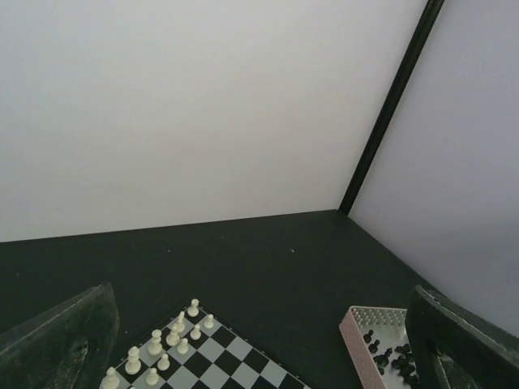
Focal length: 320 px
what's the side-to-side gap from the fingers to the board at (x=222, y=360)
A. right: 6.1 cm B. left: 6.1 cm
B
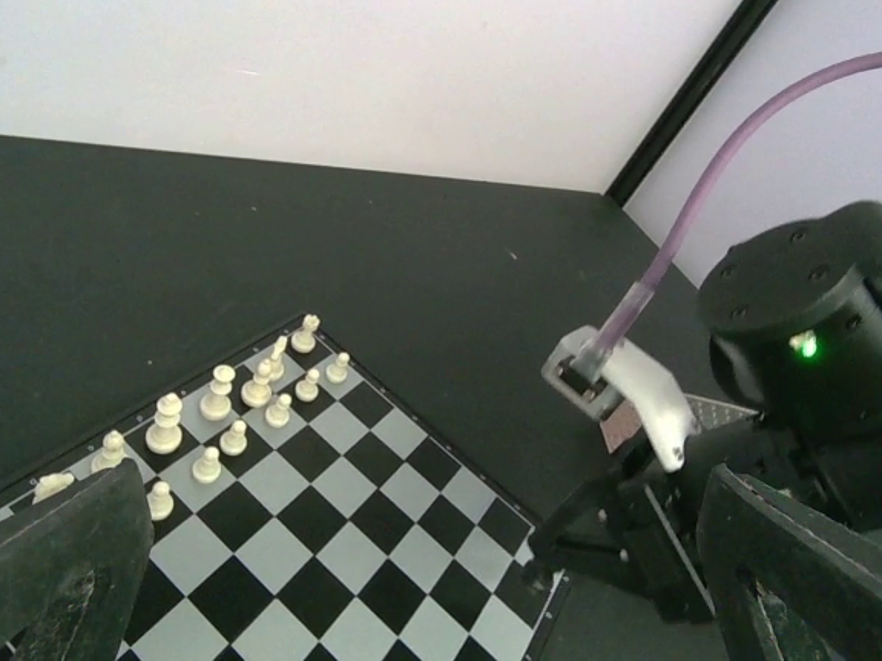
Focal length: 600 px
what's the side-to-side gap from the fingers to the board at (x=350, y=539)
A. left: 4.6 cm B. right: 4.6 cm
A
